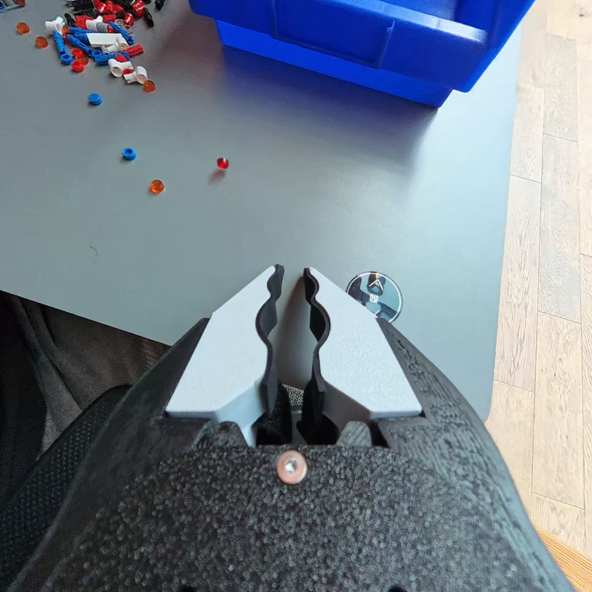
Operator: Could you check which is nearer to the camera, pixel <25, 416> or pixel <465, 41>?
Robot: That's pixel <465, 41>.
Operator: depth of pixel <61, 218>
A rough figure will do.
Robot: Looks like 16 cm.
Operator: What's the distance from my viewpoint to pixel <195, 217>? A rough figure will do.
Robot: About 16 cm from the camera.
